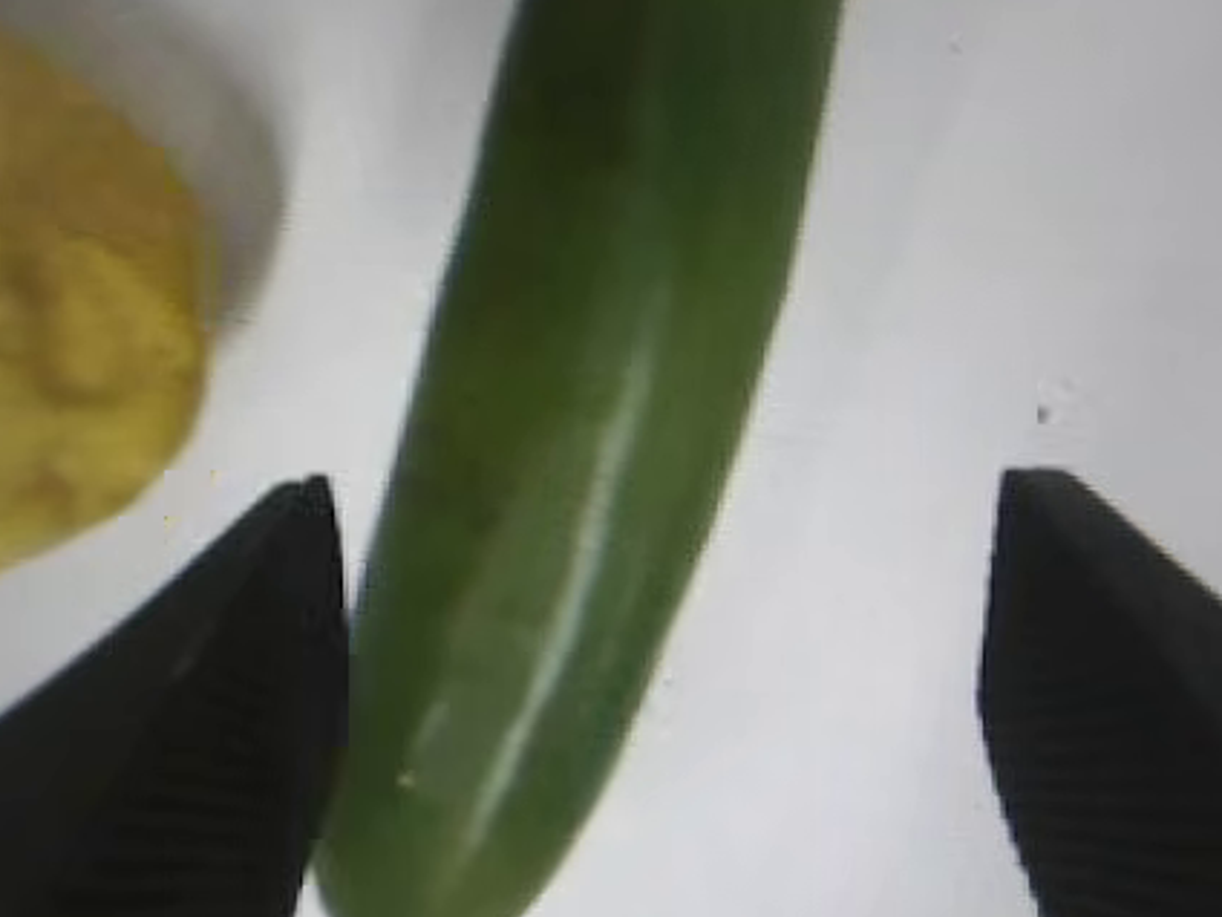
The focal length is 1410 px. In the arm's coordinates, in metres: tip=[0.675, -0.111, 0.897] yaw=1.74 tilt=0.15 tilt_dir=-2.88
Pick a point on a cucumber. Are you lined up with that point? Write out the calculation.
Cucumber: pixel (623, 252)
Going straight down, the gripper lands at: (662, 357)
Offset right in the picture ≈ -0.005 m
Offset up in the picture ≈ 0.013 m
Picture right, in the arm's axes = (cos(yaw), sin(yaw)) = (cos(1.74), sin(1.74)) = (-0.168, 0.986)
Picture up, in the arm's axes = (-sin(yaw), cos(yaw)) = (-0.986, -0.168)
Move = offset right * picture right + offset up * picture up = -0.005 * (-0.168, 0.986) + 0.013 * (-0.986, -0.168) = (-0.012, -0.007) m
New position = tip + move = (0.675, -0.111) + (-0.012, -0.007) = (0.663, -0.118) m
Distance to move = sqrt((-0.012)^2 + (-0.007)^2) = 0.014 m
Lined up (within 0.02 m)? 0.014 < 0.02, so yes
